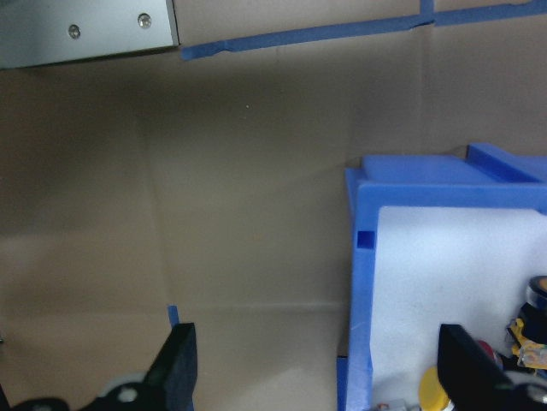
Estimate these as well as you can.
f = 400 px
I want to know how far the spot at (208, 372) is from the camera. Measure in cm.
approximately 42.0 centimeters

I want to know how far the spot at (91, 276) is from the camera. Measure in cm.
approximately 40.3 centimeters

I want to know how far the spot at (117, 197) is from the camera. Measure in cm.
approximately 37.3 centimeters

I want to know how far the spot at (185, 126) is from the camera. Measure in cm.
approximately 34.5 centimeters

I want to know how far the spot at (232, 330) is from the camera. Measure in cm.
approximately 40.1 centimeters

I want to know how far the spot at (49, 169) is from the camera. Measure in cm.
approximately 37.2 centimeters

Please tell me the depth of the spot at (169, 30) as seen from the camera. Measure in cm.
approximately 31.0 centimeters

